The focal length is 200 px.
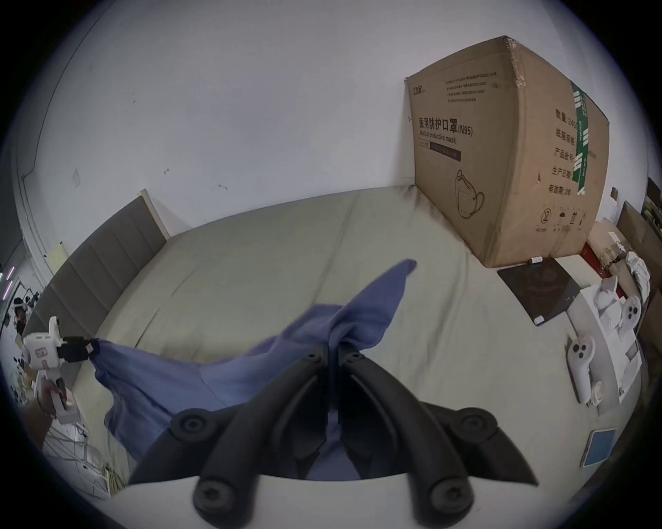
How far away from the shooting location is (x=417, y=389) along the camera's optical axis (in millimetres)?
222

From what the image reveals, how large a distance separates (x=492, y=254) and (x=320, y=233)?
475 mm

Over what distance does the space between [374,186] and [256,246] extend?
605mm

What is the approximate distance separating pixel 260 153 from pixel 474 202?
0.843m

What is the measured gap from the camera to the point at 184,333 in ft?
1.206

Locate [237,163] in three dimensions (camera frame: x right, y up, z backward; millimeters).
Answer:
(-440, 478, -780)

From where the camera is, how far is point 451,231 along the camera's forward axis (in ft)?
1.597

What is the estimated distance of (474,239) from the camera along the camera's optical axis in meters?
0.409

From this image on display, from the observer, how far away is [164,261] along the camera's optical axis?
730 mm

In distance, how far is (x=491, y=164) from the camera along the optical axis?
11.10 inches

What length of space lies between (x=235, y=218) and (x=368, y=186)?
2.181ft

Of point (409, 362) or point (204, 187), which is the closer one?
point (409, 362)

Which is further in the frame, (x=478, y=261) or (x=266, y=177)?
(x=266, y=177)

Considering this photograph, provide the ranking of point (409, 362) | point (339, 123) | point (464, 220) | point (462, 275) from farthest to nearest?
point (339, 123) → point (464, 220) → point (462, 275) → point (409, 362)

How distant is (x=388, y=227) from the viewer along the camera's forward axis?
55.1 centimetres

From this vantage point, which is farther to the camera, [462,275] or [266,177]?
[266,177]

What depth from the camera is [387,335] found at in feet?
0.985

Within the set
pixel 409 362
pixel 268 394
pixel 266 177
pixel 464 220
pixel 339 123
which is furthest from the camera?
pixel 266 177

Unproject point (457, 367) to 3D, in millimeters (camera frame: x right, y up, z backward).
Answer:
(191, -154, -228)

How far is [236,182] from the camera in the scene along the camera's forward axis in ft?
2.746

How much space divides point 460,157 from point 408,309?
425 mm

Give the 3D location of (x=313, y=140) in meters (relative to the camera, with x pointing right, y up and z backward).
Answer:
(-0.072, 0.530, -0.728)

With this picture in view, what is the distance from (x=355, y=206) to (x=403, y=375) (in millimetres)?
593
